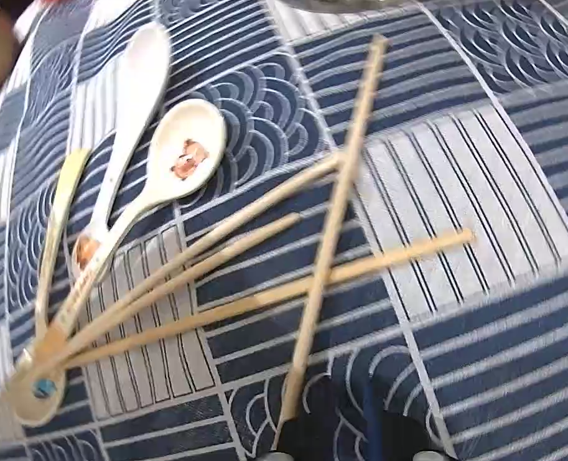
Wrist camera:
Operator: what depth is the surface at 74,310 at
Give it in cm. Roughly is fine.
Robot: 16 centimetres
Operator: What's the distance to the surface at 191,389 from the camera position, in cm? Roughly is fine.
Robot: 14 centimetres
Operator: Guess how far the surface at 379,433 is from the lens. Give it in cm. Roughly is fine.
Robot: 9 centimetres
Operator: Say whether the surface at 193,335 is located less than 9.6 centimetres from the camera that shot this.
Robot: no
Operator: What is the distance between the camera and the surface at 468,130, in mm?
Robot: 136 millimetres
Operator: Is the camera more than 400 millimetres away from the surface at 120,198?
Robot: no
